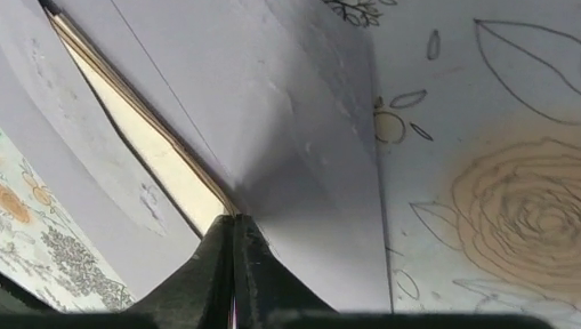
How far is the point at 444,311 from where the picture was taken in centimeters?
about 13.6 cm

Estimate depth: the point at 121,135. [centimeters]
about 15.7 cm

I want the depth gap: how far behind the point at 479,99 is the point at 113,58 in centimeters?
about 4.1 cm

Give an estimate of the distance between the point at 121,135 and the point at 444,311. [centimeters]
about 10.9 cm

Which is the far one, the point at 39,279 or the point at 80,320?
the point at 39,279

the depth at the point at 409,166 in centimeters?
about 11.3 cm

